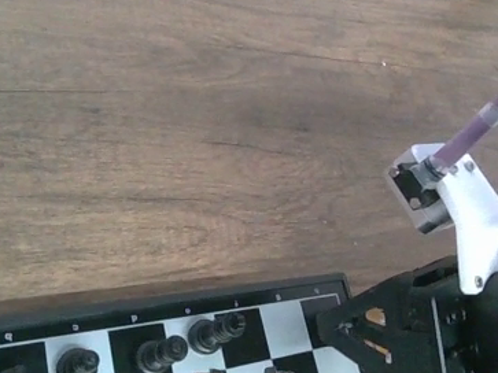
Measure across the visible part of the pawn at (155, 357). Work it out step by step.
Actual size ≈ 2.8 cm
Edge pixels: (137, 367), (186, 342)
Apparent size = √((186 - 137)² + (367 - 342)²) = 55 px
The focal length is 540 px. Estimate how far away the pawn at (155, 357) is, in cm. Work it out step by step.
Distance = focal length · actual size / apparent size = 540 · 2.8 / 55 = 27.5 cm
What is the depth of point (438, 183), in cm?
25.9
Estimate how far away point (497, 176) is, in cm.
54.9
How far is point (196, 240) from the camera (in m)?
0.347
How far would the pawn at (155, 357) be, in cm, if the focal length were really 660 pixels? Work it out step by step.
Distance = focal length · actual size / apparent size = 660 · 2.8 / 55 = 33.6 cm
